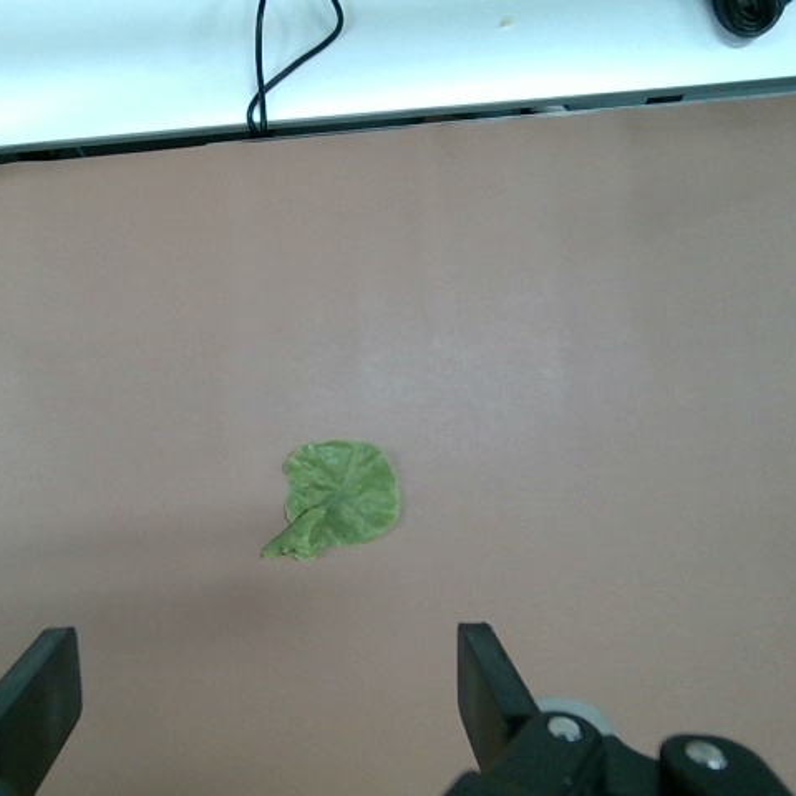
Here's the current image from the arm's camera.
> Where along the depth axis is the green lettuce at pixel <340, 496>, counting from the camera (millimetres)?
621 mm
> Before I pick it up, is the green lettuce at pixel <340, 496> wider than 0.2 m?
no
